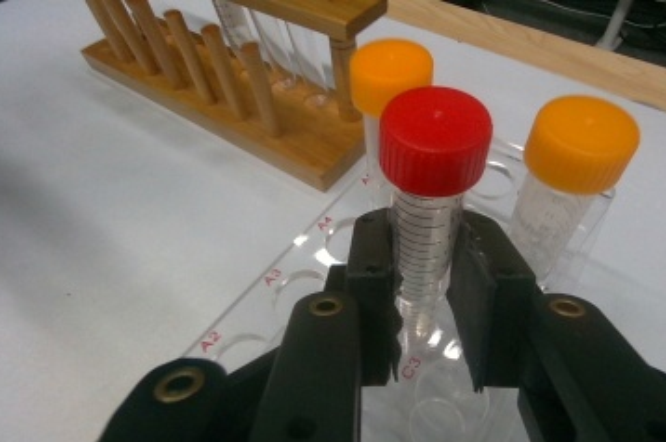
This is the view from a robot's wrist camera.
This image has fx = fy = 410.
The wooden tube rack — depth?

About 24.2 centimetres

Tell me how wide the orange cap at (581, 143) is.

About 2.0 centimetres

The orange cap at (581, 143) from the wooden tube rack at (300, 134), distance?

About 18.8 centimetres

